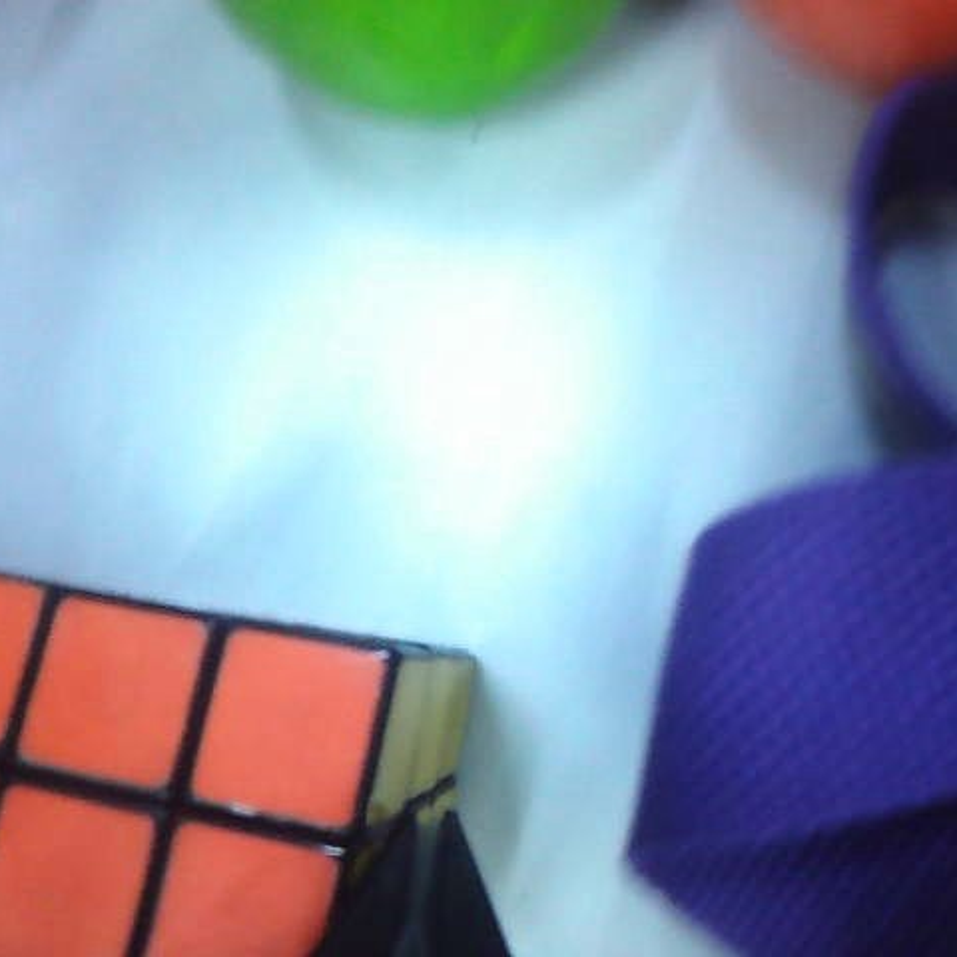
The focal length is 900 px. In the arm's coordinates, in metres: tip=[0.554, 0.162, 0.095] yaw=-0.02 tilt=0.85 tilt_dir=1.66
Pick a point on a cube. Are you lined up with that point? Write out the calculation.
Cube: at (108, 776)
Where the gripper would land if lowered straight down: (497, 802)
Offset right in the image ≈ -0.030 m
Offset up in the image ≈ 0.005 m
Image right, in the arm's axes = (cos(yaw), sin(yaw)) = (cos(-0.02), sin(-0.02)) = (1.000, -0.020)
Image up, in the arm's axes = (-sin(yaw), cos(yaw)) = (0.020, 1.000)
Move = offset right × image right + offset up × image up = -0.030 × (1.000, -0.020) + 0.005 × (0.020, 1.000) = (-0.030, 0.006) m
Goal = tip + move = (0.554, 0.162) + (-0.030, 0.006) = (0.524, 0.168) m
Distance to move = √((-0.030)² + 0.006²) = 0.031 m
Lined up (within 0.02 m)? 0.031 ≥ 0.02, so no
